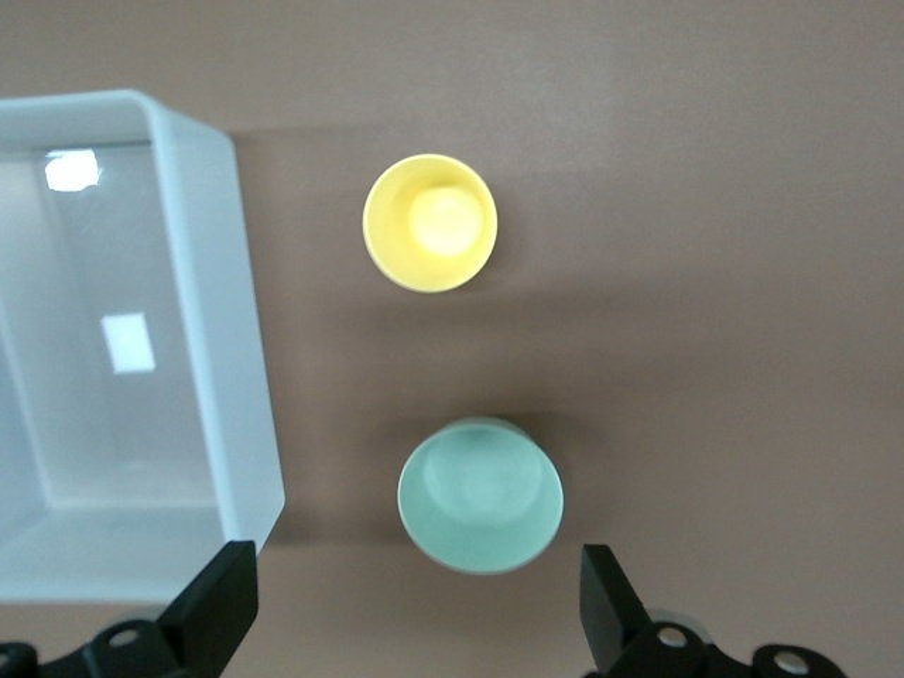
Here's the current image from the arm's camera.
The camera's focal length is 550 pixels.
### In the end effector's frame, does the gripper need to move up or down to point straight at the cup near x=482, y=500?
Down

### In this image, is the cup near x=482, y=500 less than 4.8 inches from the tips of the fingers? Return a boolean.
False

